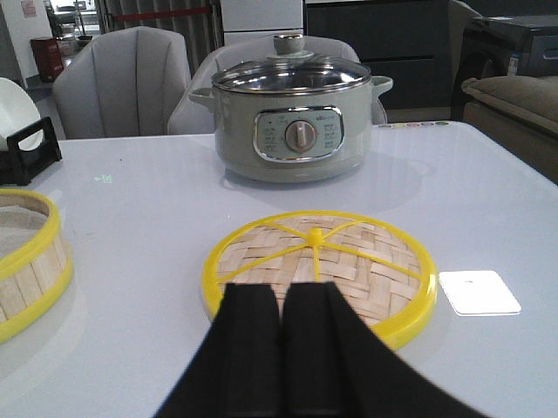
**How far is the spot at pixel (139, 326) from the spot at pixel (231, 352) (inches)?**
12.8

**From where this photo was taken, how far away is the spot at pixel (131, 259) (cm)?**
47.6

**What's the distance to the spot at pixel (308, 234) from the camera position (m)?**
0.418

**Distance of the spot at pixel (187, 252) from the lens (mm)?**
485

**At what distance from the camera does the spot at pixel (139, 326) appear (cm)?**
37.9

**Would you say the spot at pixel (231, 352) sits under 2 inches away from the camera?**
No

